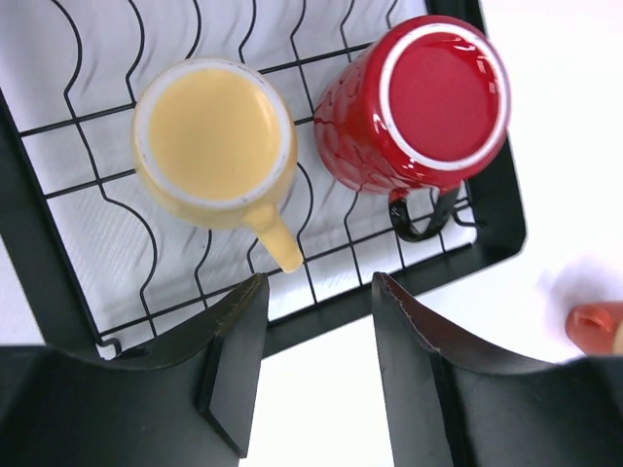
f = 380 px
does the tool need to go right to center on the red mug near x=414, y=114 yes
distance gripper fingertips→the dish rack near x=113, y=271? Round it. 16 cm
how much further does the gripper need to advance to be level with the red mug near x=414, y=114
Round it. 8 cm
